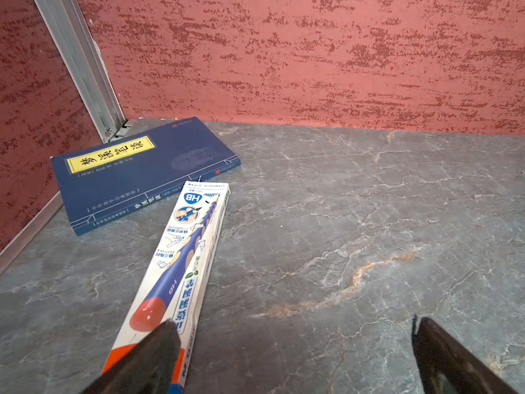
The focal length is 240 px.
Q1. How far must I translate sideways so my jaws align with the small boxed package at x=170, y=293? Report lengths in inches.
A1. 3.8 inches to the left.

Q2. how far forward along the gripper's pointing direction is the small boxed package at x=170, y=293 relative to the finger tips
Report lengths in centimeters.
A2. I'd say 7.2 centimeters.

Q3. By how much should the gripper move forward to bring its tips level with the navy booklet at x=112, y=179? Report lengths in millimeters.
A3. Approx. 193 millimeters.

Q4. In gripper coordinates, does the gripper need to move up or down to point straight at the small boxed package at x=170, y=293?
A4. The gripper should go down.

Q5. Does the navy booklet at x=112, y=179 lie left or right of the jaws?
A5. My answer: left.

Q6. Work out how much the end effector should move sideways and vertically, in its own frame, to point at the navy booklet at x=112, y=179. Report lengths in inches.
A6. It's 8.3 inches to the left and 0.9 inches down in the gripper's frame.

